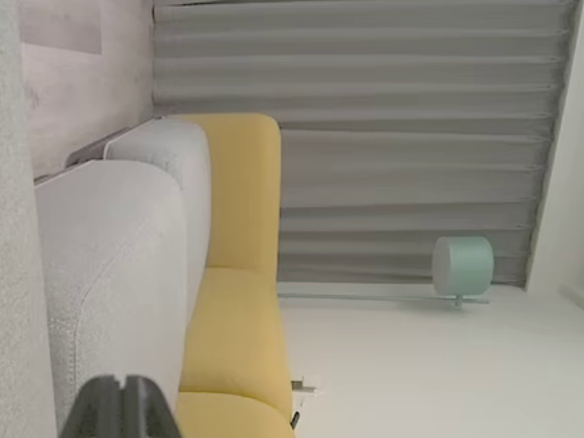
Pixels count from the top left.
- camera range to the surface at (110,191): 1.16 m
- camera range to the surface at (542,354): 3.01 m
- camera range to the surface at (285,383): 1.93 m
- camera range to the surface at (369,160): 3.76 m
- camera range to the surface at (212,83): 3.61 m
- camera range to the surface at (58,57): 1.72 m
